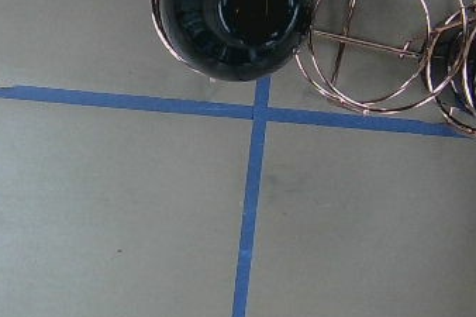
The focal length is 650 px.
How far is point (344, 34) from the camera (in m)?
0.451
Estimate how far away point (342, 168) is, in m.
0.468
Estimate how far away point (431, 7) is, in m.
0.452
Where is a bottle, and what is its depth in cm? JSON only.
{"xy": [235, 6], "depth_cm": 20.0}
